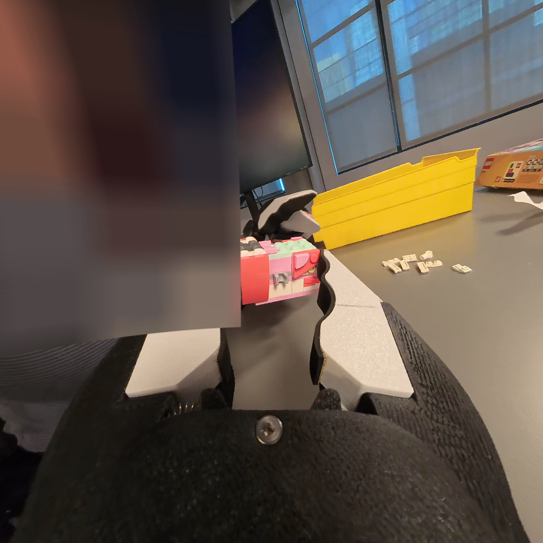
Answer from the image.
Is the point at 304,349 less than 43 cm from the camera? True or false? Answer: true
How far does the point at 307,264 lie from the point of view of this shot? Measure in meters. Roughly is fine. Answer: 0.13
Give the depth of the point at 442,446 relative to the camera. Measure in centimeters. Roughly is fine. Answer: 5
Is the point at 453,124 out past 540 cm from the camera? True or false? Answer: false
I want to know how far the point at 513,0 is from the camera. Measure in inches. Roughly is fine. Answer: 74
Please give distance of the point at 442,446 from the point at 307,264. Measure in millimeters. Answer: 95
